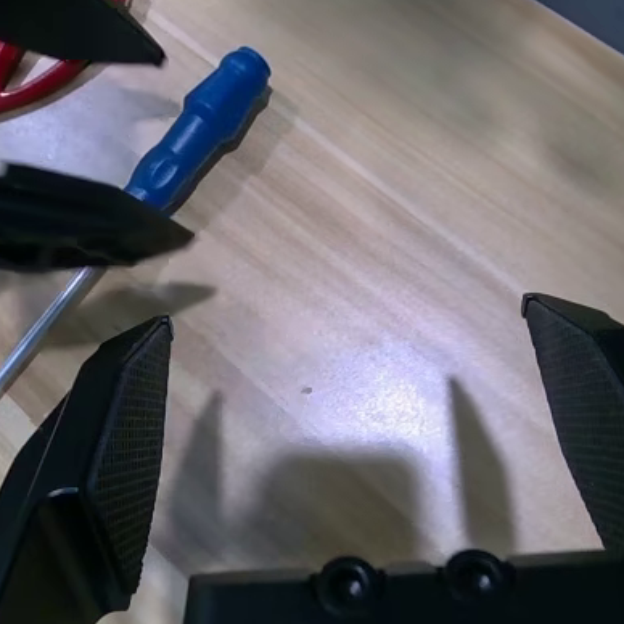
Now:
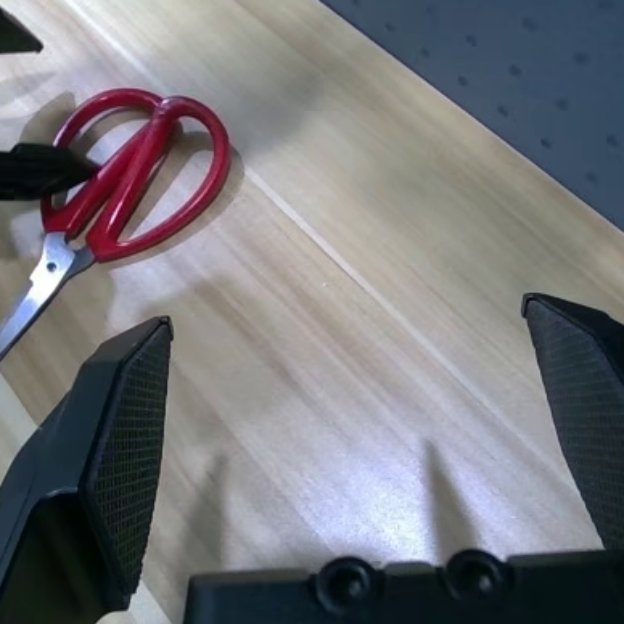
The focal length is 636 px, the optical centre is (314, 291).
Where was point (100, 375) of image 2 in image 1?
on the gripper
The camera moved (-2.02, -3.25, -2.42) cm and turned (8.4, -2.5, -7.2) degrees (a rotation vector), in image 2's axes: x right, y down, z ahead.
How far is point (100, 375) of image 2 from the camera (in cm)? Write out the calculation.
Match in image 1: it moves with the camera, so can't triangulate
Depth by eye: about 10.2 cm
